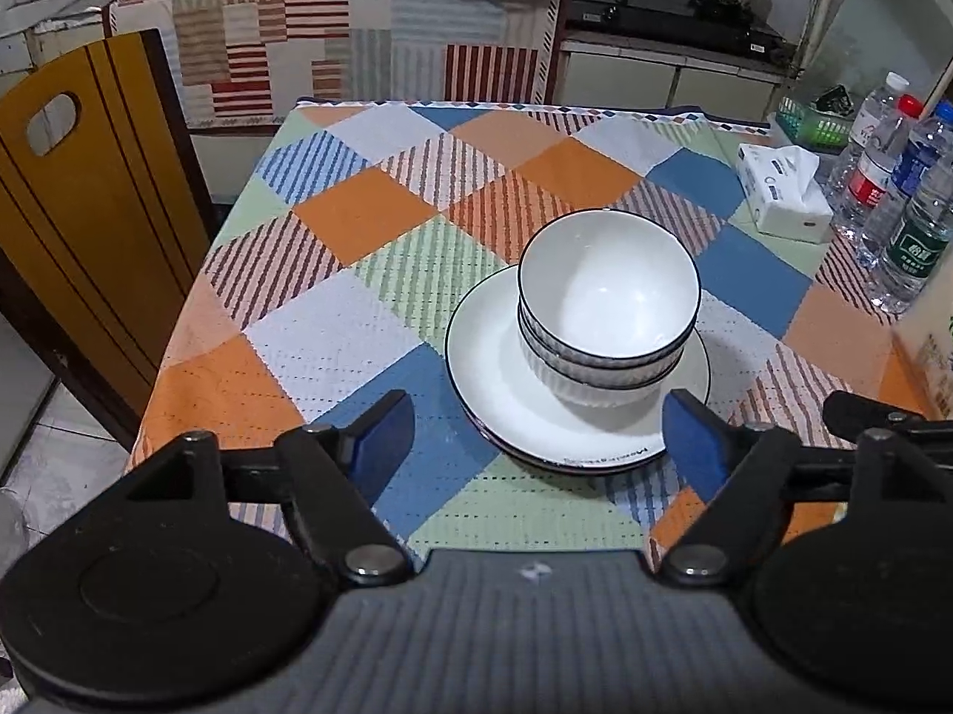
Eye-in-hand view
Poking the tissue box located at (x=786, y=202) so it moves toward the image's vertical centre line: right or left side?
right
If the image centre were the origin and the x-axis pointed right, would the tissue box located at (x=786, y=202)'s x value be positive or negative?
positive
